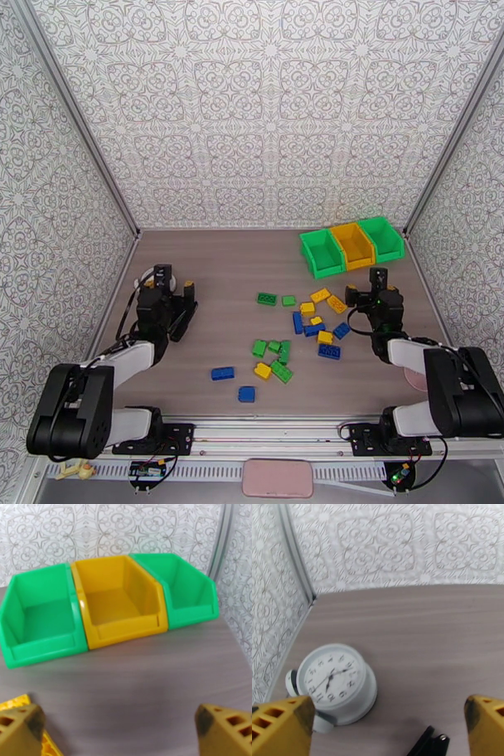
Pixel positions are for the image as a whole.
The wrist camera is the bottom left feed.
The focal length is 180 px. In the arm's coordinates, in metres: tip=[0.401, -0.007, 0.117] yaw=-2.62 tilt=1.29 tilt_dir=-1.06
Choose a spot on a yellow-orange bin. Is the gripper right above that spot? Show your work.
Yellow-orange bin: at (117, 599)
Spot straight below the gripper: (122, 743)
Gap right in the image ≈ -0.009 m
Gap up in the image ≈ 0.262 m
Image right, in the arm's axes = (cos(yaw), sin(yaw)) = (cos(-2.62), sin(-2.62)) = (-0.867, -0.498)
Image up, in the arm's axes = (-sin(yaw), cos(yaw)) = (0.498, -0.867)
Move = gap right * image right + gap up * image up = -0.009 * (-0.867, -0.498) + 0.262 * (0.498, -0.867) = (0.138, -0.223) m
Target = tip + move = (0.401, -0.007) + (0.138, -0.223) = (0.539, -0.230) m
Length of the move = sqrt(0.138^2 + (-0.223)^2) = 0.262 m
Lined up (within 0.02 m)? 0.262 >= 0.02, so no
